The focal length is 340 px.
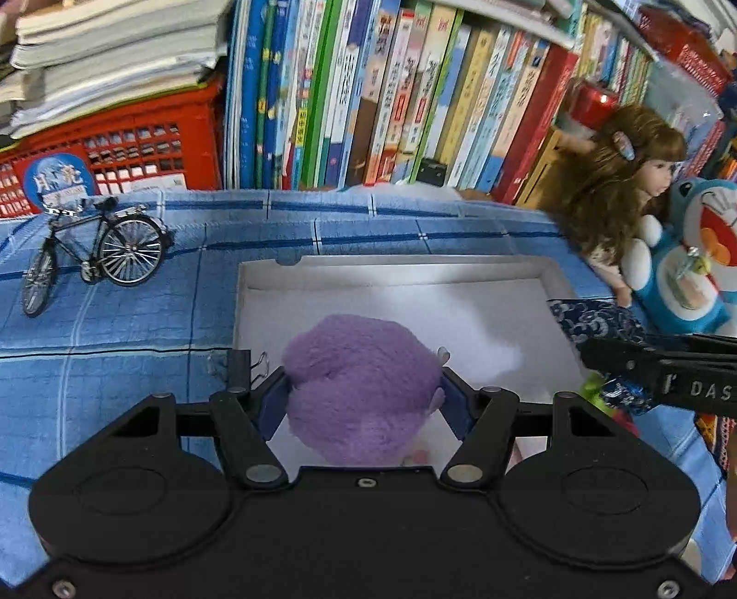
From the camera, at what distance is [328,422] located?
120mm

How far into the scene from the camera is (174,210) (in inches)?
10.99

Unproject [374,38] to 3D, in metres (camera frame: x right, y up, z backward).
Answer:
(0.007, 0.227, -0.251)

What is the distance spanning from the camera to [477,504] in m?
0.050

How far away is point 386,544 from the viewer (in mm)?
42

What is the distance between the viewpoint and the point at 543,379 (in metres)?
0.256

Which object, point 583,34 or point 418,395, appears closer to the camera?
point 418,395

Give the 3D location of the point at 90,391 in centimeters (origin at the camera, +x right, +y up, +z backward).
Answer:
(-19.8, -7.3, -17.9)

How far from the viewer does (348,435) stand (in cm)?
11.8

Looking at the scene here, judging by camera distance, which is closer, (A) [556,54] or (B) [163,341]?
(B) [163,341]

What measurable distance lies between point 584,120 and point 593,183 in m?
0.084

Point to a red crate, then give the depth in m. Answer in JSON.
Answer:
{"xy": [115, 152], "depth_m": 0.231}

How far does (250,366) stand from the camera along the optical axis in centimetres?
19.5

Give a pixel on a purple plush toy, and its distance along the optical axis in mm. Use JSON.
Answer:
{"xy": [364, 387], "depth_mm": 123}

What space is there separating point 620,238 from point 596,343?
0.261 meters

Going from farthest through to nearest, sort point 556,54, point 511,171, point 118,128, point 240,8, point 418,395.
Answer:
point 511,171, point 556,54, point 118,128, point 240,8, point 418,395

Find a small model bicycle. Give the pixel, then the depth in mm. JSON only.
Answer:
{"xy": [97, 254], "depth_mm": 234}

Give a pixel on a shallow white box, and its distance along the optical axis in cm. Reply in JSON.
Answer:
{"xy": [396, 267], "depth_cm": 27.5}

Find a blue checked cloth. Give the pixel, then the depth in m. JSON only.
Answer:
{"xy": [115, 323], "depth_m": 0.217}

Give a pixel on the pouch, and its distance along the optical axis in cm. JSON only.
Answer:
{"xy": [594, 323], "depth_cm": 17.7}

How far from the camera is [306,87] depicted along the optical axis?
0.267 metres

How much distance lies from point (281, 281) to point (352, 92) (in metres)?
0.194

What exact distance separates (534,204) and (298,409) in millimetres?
422
